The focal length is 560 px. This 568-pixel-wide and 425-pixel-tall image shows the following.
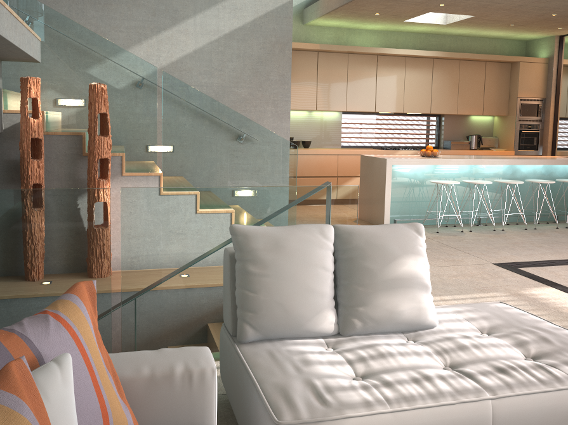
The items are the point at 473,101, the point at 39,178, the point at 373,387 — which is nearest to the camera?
the point at 373,387

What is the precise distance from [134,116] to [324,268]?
299 cm

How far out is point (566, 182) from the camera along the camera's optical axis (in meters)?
8.10

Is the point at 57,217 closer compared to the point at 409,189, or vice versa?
the point at 57,217

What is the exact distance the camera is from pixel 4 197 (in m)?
2.73

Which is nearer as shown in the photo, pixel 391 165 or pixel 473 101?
pixel 391 165

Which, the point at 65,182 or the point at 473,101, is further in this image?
the point at 473,101

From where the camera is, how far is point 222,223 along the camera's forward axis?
10.0ft

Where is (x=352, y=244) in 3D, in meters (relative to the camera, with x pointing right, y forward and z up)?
(0.31, 2.58, -0.14)

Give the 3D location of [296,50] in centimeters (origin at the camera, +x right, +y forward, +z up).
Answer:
(19, 883, 260)

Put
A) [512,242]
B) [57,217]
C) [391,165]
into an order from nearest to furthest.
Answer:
[57,217]
[512,242]
[391,165]

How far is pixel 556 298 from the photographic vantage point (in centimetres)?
449

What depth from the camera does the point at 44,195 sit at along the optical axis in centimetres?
278

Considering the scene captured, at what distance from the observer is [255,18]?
632cm

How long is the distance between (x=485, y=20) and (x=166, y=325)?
7.44 m

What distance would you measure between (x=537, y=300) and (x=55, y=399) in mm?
4014

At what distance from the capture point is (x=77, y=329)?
153 centimetres

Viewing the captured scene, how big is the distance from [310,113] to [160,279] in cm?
684

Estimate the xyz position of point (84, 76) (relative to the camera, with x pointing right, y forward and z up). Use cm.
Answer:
(-170, 469, 115)

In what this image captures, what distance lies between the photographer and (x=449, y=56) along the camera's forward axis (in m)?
9.33

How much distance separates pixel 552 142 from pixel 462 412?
9271 millimetres

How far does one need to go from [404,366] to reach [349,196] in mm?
1232

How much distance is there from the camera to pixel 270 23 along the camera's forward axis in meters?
6.37
